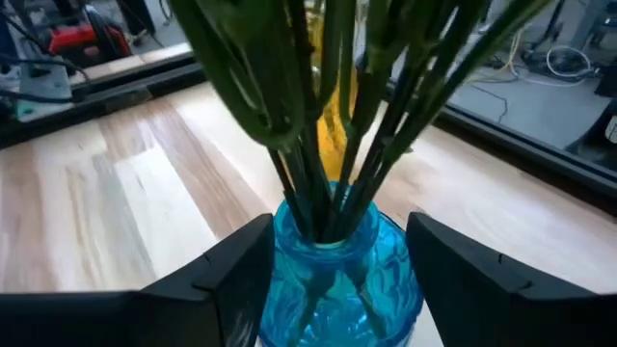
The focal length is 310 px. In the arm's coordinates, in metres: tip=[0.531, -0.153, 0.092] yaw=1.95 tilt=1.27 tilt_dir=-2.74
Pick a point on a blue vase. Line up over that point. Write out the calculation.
Blue vase: pixel (343, 302)
Going straight down, the gripper lands at: (342, 227)
Gap right in the image: about -0.002 m
Gap up in the image: about -0.022 m
Image right, in the arm's axes = (cos(yaw), sin(yaw)) = (cos(1.95), sin(1.95)) = (-0.370, 0.929)
Image up, in the arm's axes = (-sin(yaw), cos(yaw)) = (-0.929, -0.370)
Move = gap right * image right + gap up * image up = -0.002 * (-0.370, 0.929) + (-0.022) * (-0.929, -0.370) = (0.021, 0.006) m
New position = tip + move = (0.531, -0.153) + (0.021, 0.006) = (0.552, -0.147) m
Length of the move = sqrt(0.021^2 + 0.006^2) = 0.022 m
Lined up before moving (within 0.02 m)? 0.022 >= 0.02, so no
